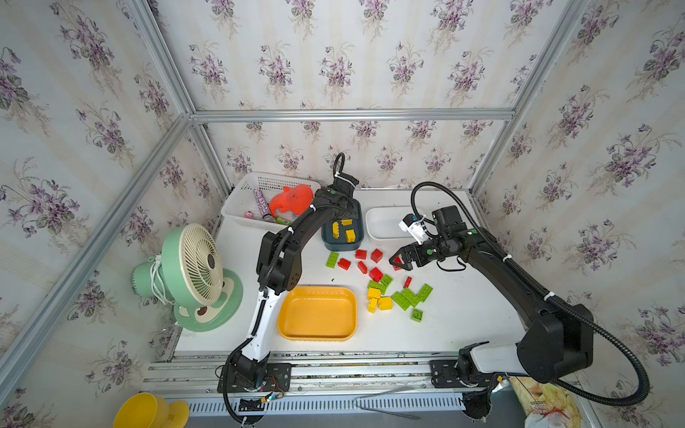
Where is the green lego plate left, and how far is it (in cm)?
(331, 262), 99.5 cm
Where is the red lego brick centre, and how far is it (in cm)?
(375, 274), 93.8 cm
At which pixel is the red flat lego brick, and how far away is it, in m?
(361, 266), 0.962 m
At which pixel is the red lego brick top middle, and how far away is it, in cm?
(376, 255), 97.7 cm
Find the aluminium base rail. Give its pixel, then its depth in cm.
(325, 384), 73.3 cm
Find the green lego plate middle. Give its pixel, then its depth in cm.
(409, 294), 89.4 cm
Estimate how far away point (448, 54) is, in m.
0.868
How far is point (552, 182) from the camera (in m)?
0.852
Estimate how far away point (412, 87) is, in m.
0.957
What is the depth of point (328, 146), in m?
1.147
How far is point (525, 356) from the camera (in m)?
0.459
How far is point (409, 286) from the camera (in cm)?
91.3
